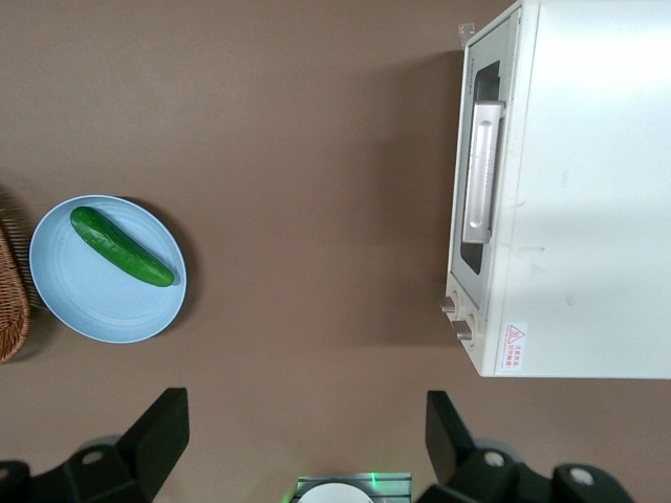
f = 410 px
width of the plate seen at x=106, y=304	22.2 centimetres
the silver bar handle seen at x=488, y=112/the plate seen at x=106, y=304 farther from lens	the plate
